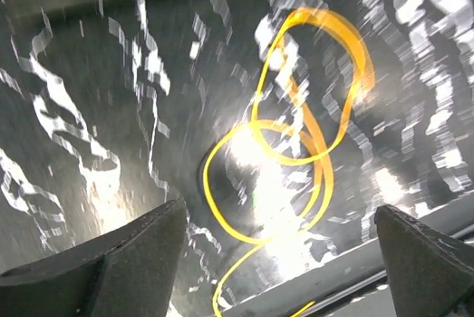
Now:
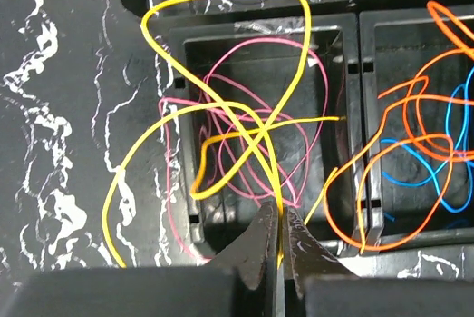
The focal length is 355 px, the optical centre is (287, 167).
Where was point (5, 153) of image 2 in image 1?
out of view
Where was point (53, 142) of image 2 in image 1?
out of view
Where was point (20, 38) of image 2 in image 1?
out of view
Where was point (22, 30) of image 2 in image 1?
out of view
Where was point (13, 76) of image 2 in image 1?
out of view
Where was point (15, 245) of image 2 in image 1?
out of view
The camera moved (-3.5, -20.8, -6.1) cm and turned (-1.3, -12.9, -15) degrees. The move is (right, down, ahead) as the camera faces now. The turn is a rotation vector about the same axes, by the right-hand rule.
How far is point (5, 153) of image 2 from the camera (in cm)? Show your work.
Same point in image 1: out of view, so can't triangulate
Depth ≈ 30.5 cm
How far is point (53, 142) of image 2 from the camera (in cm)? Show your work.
Same point in image 1: out of view, so can't triangulate
Depth ≈ 30.5 cm
